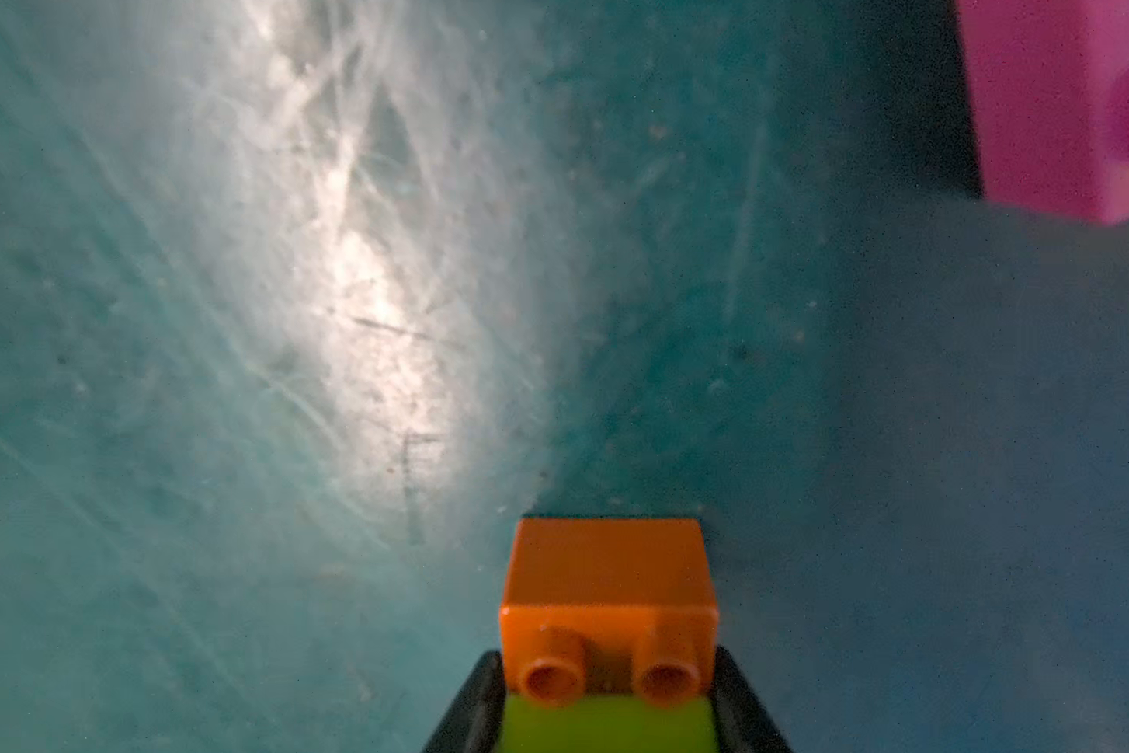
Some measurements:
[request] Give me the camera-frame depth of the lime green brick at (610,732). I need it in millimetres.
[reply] 76 millimeters
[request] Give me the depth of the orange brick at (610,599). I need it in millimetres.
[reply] 76 millimeters
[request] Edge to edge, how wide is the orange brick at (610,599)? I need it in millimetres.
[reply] 32 millimeters
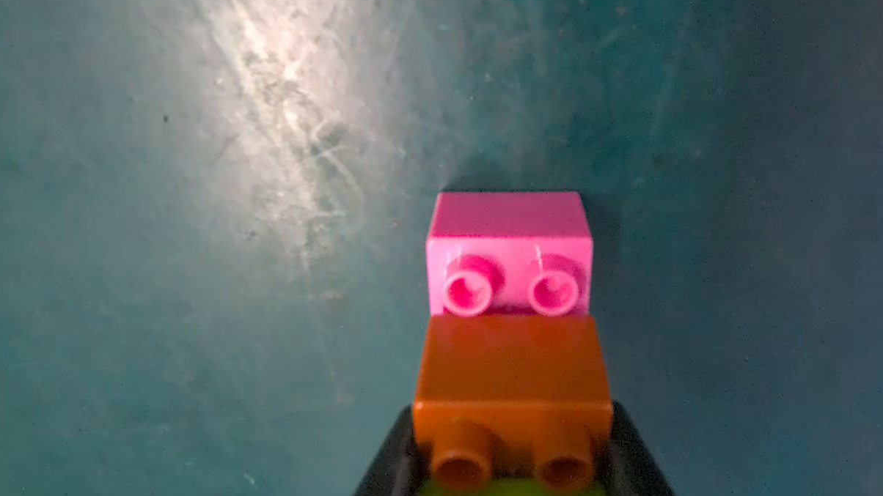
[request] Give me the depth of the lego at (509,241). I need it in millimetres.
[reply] 90 millimeters
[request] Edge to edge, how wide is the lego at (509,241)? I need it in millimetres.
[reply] 31 millimeters
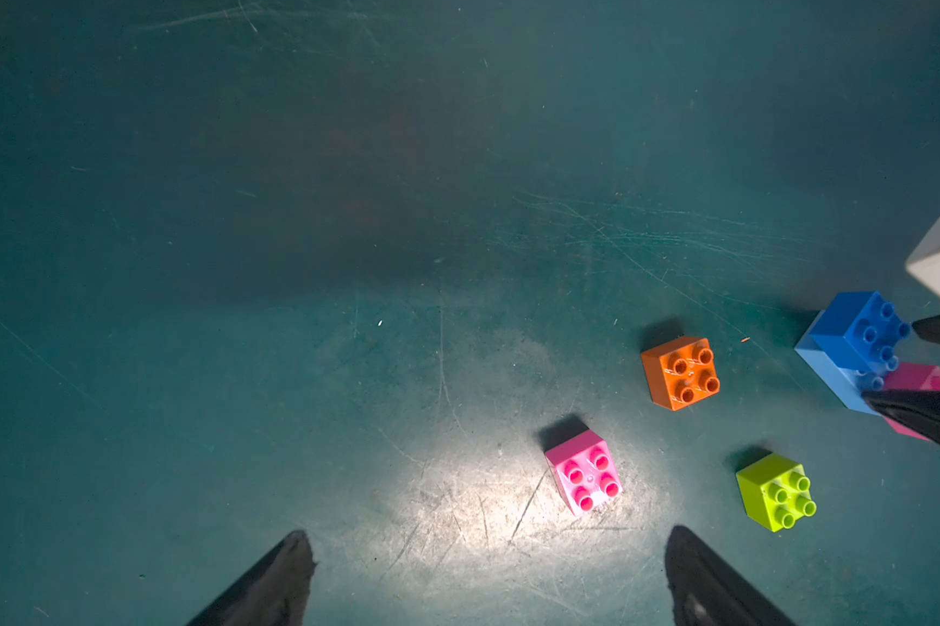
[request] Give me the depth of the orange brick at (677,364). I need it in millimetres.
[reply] 201 millimeters
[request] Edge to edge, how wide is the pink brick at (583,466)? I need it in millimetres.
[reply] 33 millimeters
